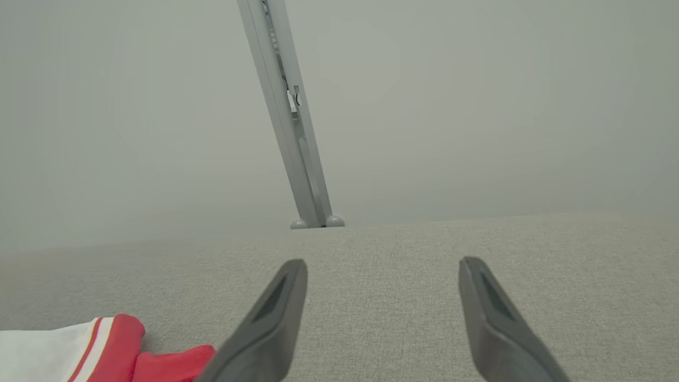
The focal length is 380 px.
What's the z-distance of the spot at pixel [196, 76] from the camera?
approximately 73.5 centimeters
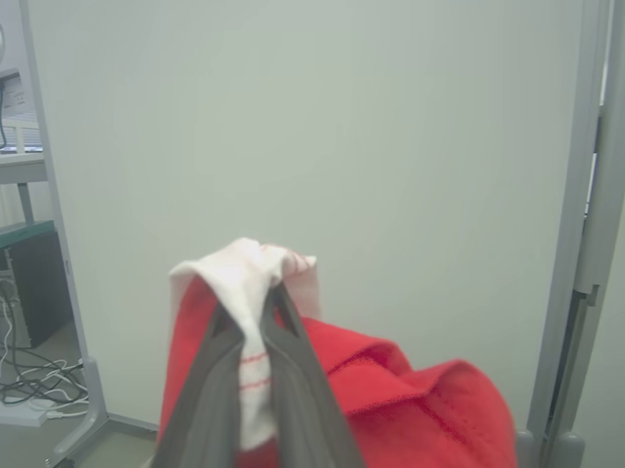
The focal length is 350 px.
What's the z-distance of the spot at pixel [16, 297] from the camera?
approximately 124.6 centimeters
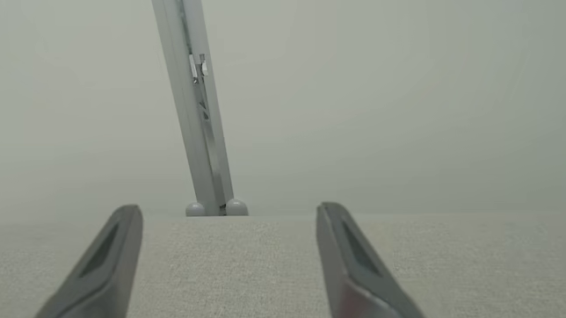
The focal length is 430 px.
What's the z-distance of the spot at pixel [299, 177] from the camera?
approximately 74.4 centimeters
